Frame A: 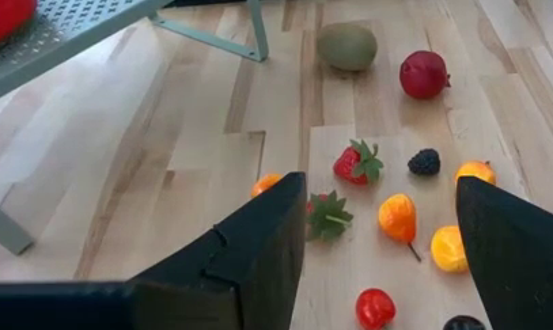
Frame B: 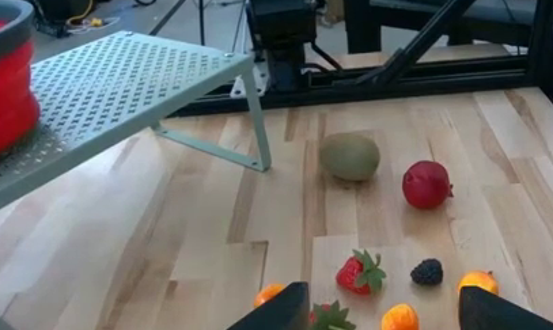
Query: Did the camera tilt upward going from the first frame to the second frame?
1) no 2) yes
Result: 2
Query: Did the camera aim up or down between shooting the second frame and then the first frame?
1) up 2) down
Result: 2
